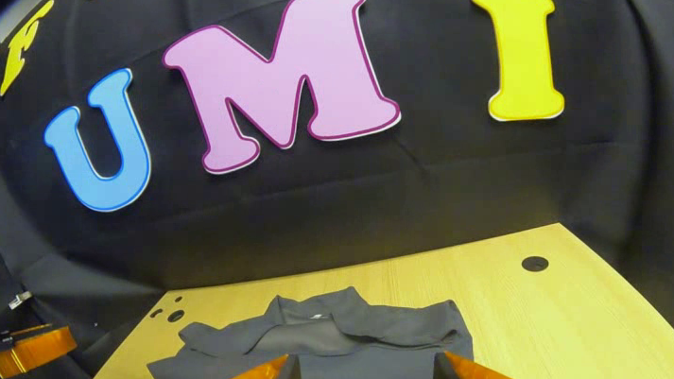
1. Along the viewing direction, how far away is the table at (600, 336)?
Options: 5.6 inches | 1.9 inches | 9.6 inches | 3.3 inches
9.6 inches
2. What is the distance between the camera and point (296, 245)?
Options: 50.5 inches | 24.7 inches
24.7 inches
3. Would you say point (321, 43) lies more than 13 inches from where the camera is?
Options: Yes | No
Yes
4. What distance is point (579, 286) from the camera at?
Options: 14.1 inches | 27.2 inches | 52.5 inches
14.1 inches
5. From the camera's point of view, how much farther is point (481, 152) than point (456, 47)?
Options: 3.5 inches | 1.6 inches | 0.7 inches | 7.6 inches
3.5 inches
